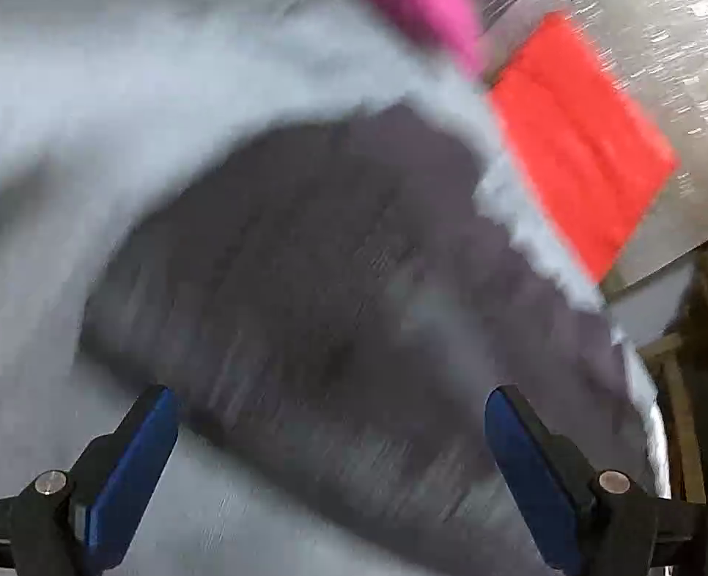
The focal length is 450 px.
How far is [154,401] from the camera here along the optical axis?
10.3cm

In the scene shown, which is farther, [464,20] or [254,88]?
[464,20]

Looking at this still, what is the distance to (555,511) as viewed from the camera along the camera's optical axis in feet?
0.249

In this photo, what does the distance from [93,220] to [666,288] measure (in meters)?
1.186

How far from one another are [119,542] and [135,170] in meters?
0.194

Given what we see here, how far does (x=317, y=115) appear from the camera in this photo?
1.154ft

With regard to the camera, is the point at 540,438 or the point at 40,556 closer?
the point at 40,556

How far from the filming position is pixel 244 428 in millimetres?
169

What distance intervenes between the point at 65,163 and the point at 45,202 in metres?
0.027

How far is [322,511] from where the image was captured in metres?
0.182

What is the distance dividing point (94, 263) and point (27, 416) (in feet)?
0.248

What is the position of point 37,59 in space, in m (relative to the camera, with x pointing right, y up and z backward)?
(-0.190, 0.136, -0.195)

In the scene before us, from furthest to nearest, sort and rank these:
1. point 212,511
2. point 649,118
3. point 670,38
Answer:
point 649,118
point 670,38
point 212,511

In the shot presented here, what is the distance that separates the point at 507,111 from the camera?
646 mm

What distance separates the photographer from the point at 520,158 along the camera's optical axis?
2.102 feet

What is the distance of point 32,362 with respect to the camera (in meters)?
0.138

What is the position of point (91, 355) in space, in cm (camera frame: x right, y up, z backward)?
(-10.4, -2.8, -15.7)

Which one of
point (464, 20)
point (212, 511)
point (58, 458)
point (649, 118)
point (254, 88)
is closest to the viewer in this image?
point (58, 458)

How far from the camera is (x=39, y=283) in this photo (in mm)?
153

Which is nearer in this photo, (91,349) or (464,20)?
(91,349)

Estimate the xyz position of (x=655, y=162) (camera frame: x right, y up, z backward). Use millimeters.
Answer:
(605, 239, -723)

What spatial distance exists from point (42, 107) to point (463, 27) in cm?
37.1

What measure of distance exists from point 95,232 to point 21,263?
0.132 feet
